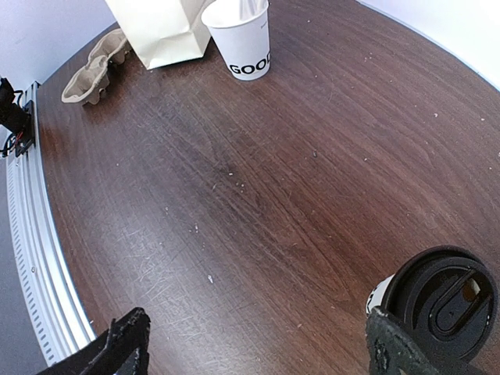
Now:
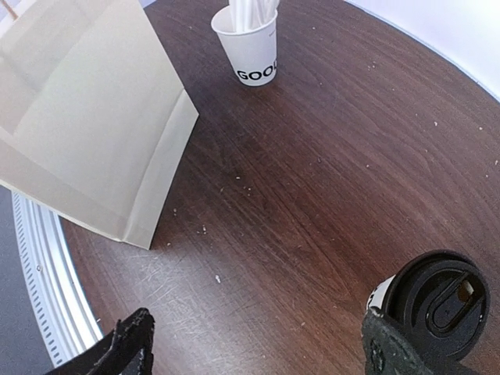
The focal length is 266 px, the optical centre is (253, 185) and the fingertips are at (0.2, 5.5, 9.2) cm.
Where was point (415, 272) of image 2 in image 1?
[416, 270]
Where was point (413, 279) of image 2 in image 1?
[415, 277]
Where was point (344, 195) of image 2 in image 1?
[342, 190]
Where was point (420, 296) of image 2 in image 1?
[422, 296]
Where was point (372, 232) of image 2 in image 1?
[371, 228]
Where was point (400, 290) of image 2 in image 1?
[400, 289]
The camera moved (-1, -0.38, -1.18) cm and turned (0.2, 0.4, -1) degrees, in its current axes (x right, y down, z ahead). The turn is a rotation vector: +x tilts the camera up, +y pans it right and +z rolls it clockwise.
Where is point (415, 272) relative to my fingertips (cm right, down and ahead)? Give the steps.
Same point in image 1: (416, 270)
Lens distortion: too large to triangulate
Depth ≈ 15.0 cm
Right of the camera ≈ 10.9 cm
Down from the camera ≈ 5.9 cm
From the fingertips = (right, down, depth) - fingertips = (10.9, 5.9, 15.0) - (0.2, 5.5, 9.2) = (10.7, 0.4, 5.8) cm
Between the fingers? no
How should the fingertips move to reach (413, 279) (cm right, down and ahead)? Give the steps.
Same point in image 1: (415, 277)
Lens distortion: too large to triangulate
Depth ≈ 14.6 cm
Right of the camera ≈ 10.6 cm
Down from the camera ≈ 6.2 cm
From the fingertips = (right, down, depth) - fingertips = (10.6, 6.2, 14.6) - (0.2, 5.5, 9.2) = (10.4, 0.7, 5.4) cm
Between the fingers? no
